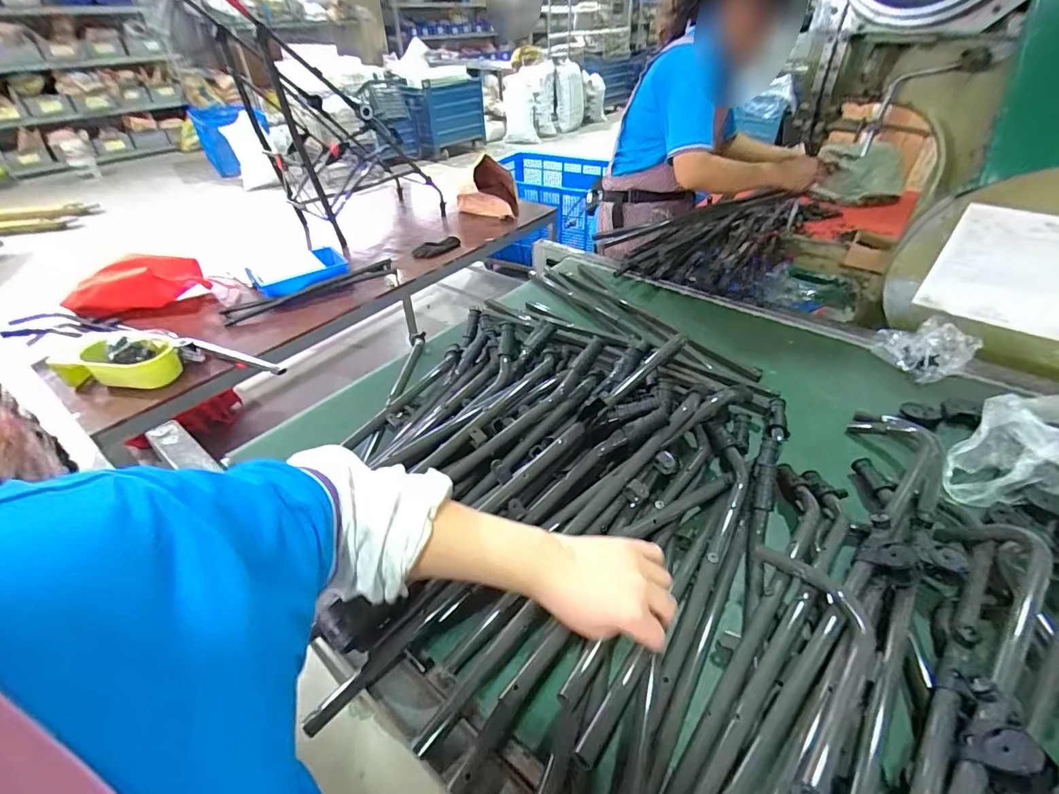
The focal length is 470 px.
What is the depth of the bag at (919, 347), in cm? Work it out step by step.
Edges: (880, 329), (949, 376)
Physical span ≈ 16.4 cm
Span in pixels = √((949 − 880)² + (376 − 329)²) = 83 px
Depth = focal length × physical span ÷ span in pixels = 470 × 16.4 ÷ 83 = 92.9 cm
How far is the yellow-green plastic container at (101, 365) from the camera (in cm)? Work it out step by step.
Edges: (46, 360), (182, 360)
Physical span ≈ 36.3 cm
Span in pixels = 182 − 46 = 136 px
Depth = focal length × physical span ÷ span in pixels = 470 × 36.3 ÷ 136 = 125.4 cm
